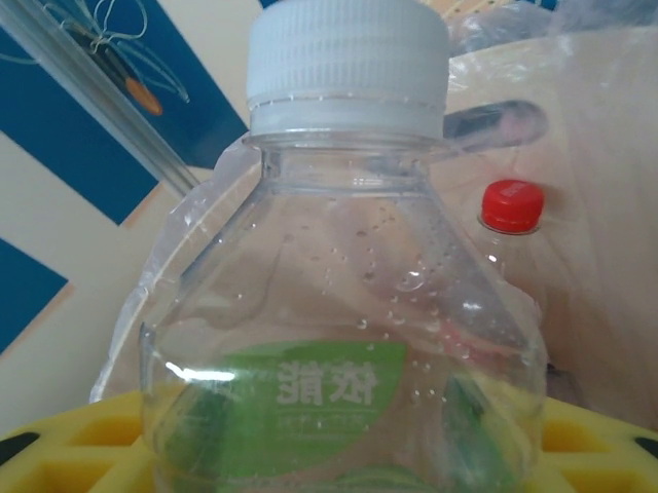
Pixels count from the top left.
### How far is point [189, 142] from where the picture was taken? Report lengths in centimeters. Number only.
57.9

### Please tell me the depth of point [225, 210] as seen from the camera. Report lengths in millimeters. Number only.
199

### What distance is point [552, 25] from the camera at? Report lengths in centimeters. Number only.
16.7

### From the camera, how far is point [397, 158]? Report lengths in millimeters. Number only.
76

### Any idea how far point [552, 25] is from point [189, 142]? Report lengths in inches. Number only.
20.0

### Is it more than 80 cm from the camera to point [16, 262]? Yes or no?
no

